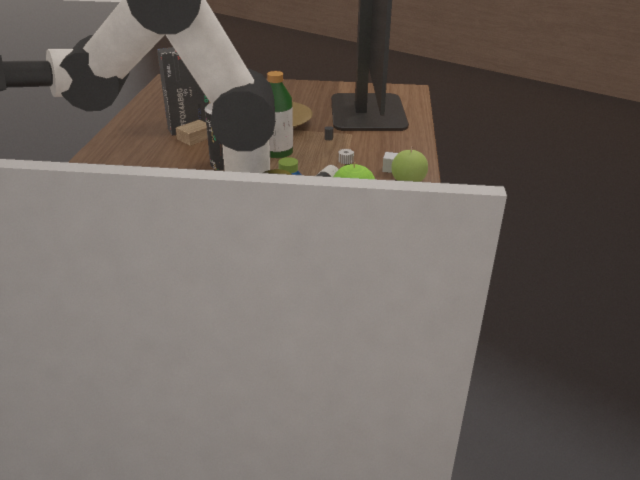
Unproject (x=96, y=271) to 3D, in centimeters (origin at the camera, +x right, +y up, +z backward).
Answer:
(-26.5, -3.7, -72.6)

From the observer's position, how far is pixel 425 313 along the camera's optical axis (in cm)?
70.8

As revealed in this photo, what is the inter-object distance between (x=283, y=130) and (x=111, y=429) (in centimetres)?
62.9

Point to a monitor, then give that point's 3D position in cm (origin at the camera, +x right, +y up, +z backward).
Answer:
(377, 64), at (11.2, 34.2, -119.5)

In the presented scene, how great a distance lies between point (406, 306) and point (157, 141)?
798 mm

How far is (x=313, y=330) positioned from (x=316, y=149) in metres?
0.610

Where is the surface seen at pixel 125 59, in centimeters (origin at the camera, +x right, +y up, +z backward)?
(-30.3, 28.1, -95.5)

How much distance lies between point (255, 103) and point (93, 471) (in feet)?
2.023

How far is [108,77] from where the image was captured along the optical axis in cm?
99.6

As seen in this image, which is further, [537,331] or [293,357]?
[537,331]

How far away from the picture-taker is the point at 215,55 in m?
0.893

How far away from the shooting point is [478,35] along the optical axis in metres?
3.904

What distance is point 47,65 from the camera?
98.8 cm

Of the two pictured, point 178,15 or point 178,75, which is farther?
point 178,75

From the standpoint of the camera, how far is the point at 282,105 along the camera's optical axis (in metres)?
1.179

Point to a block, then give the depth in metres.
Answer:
(192, 132), 1.276 metres

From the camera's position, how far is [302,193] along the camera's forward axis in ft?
2.096

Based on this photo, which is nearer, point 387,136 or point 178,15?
point 178,15

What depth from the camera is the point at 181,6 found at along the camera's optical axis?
83.5 cm
